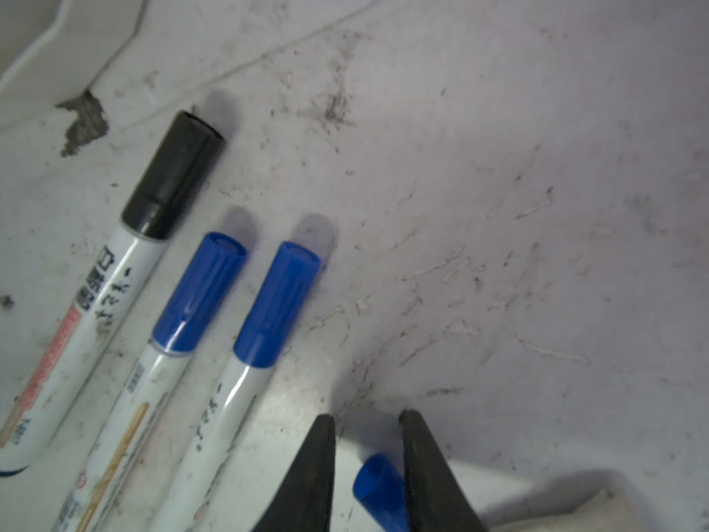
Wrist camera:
Give me the fingertip distance to the short blue plastic cap at x=378, y=484. 17 mm.
Say the move that gets the fingers lined up with the pen at x=192, y=145. 46 mm to the left; 77 mm up.
Along the gripper's pointing direction, would the pen at x=192, y=145 lie beyond a 60 mm advance? No.
